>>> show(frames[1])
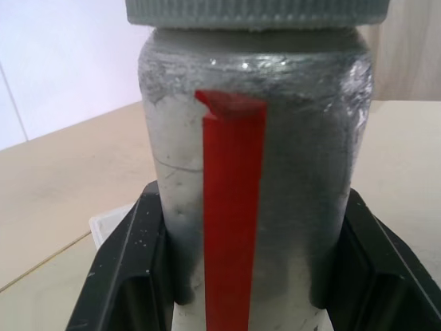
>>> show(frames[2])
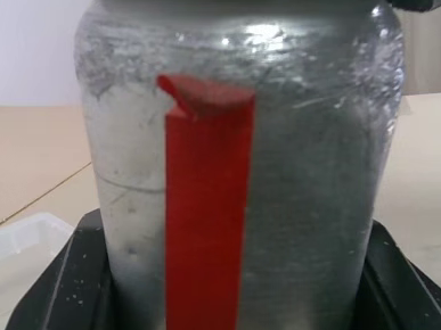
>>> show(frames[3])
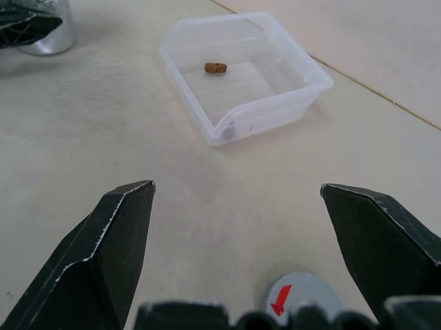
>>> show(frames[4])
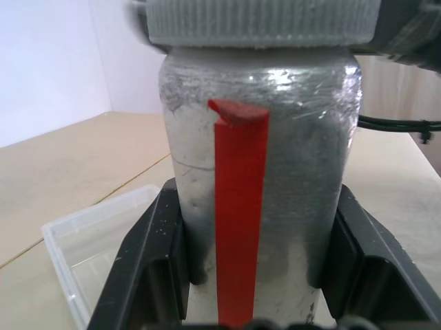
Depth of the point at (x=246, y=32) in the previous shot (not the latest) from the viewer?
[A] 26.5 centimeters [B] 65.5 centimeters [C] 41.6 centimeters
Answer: [A]
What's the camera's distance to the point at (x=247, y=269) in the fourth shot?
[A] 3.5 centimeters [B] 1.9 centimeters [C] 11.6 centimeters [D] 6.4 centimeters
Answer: [D]
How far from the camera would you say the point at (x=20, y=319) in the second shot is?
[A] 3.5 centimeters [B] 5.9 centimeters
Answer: [B]
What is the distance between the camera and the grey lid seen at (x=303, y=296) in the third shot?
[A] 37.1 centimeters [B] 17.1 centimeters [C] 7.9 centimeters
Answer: [B]
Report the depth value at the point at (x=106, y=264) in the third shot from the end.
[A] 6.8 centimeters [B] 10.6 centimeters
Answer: [A]
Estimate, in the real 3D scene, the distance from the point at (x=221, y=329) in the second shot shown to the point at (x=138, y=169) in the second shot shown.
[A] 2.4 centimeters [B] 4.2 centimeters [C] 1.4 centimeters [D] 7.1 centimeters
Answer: [A]
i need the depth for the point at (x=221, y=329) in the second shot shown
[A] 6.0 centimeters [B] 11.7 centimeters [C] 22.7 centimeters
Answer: [A]
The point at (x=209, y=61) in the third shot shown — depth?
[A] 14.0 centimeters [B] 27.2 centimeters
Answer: [B]
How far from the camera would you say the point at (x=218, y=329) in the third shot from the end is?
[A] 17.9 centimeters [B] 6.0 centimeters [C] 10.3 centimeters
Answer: [B]
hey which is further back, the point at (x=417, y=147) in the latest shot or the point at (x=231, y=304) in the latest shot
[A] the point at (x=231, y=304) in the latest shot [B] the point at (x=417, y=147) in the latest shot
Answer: [B]
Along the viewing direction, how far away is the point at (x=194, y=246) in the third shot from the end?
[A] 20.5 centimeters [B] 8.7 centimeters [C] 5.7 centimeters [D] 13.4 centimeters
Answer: [C]
